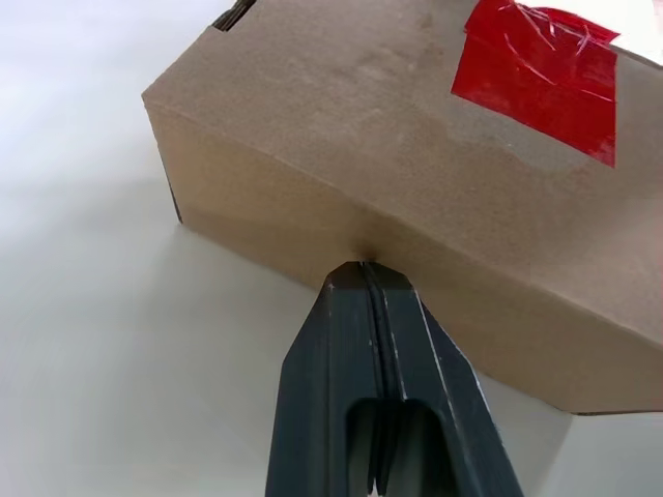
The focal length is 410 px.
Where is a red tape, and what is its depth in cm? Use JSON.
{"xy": [537, 66], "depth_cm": 11.1}
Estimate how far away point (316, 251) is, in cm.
10.1
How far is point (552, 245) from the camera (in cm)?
8.4
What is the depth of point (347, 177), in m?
0.082
